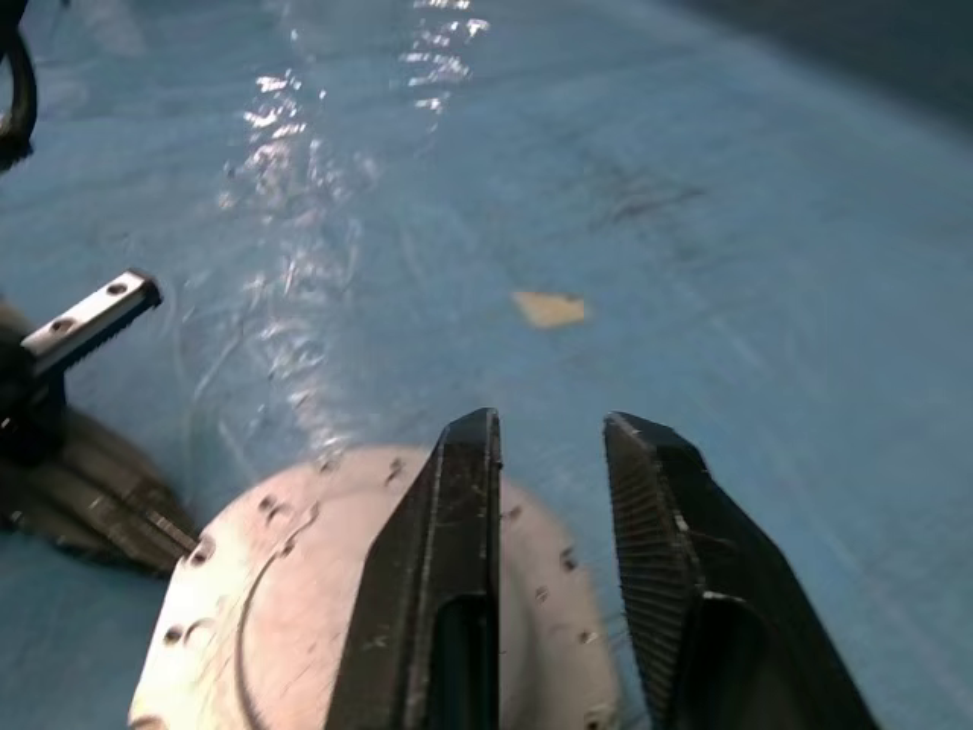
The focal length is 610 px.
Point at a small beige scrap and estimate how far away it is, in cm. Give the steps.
Location: (549, 311)
Opposite edges: (522, 310), (584, 310)
Span in the image = 584 - 522 = 62 px
Actual span ≈ 2.5 cm
Depth = focal length * actual span / span in the image = 610 * 2.5 / 62 = 24.6 cm
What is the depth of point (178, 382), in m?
0.232
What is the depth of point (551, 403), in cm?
21.5
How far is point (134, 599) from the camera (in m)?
0.170
